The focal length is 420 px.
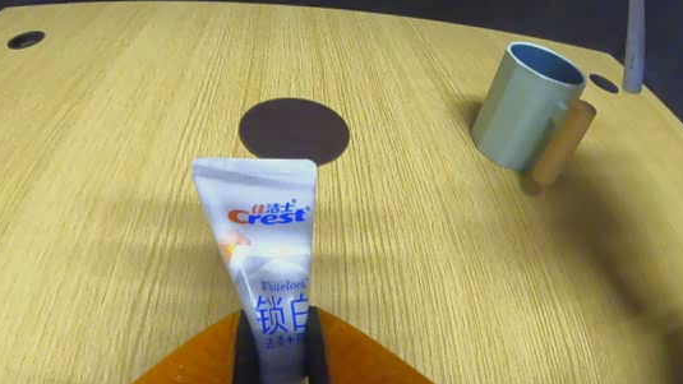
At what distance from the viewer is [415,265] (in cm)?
28.4

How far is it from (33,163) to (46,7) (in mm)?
474

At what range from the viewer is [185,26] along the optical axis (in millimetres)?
485

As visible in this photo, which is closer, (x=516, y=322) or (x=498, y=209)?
(x=516, y=322)

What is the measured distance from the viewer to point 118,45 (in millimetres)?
423

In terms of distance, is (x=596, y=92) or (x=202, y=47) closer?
(x=202, y=47)

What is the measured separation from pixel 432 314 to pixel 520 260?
9.8 cm

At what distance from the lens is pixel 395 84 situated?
455 millimetres

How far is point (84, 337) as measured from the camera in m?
0.195

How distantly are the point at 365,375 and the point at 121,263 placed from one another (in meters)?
0.204

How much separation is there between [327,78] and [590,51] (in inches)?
25.17

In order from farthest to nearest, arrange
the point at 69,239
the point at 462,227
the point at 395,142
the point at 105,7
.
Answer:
the point at 105,7 > the point at 395,142 > the point at 462,227 > the point at 69,239

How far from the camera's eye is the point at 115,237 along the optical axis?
24.8 centimetres

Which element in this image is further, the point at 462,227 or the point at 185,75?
the point at 185,75

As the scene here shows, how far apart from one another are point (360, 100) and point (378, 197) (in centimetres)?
14.8

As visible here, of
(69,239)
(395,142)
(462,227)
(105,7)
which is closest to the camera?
(69,239)

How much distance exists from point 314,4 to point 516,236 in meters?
0.524

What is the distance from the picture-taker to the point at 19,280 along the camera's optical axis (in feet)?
0.673

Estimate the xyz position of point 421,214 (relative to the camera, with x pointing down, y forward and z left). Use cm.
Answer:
(2.1, 31.9, -6.4)

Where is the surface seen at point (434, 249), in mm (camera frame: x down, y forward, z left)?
(49, 297, -70)

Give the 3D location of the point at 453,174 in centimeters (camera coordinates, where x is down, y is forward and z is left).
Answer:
(-1.6, 36.1, -10.2)

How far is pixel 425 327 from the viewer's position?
251 millimetres

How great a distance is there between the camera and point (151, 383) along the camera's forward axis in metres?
0.084
